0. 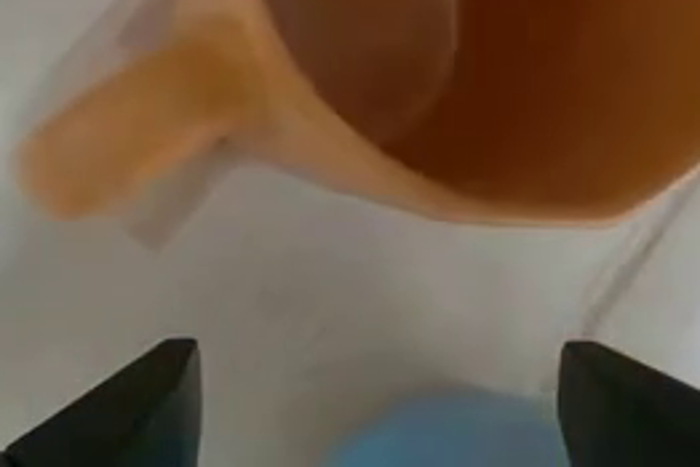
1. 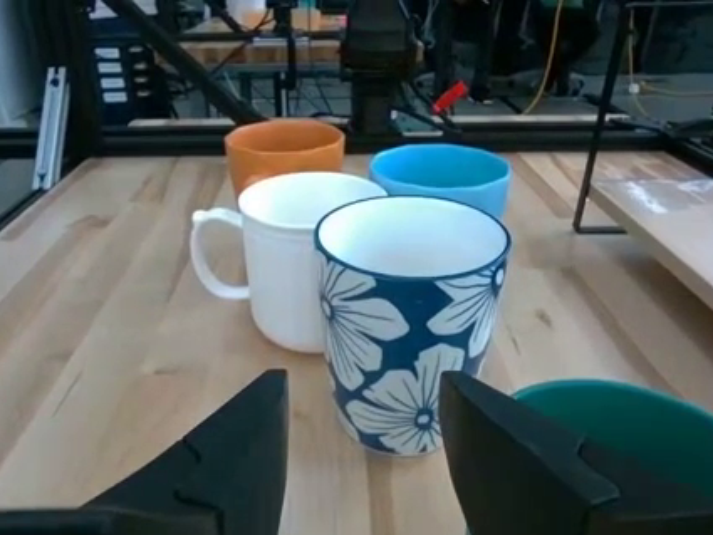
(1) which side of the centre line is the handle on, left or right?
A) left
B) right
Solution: A
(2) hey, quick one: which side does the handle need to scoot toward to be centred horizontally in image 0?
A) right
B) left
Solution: A
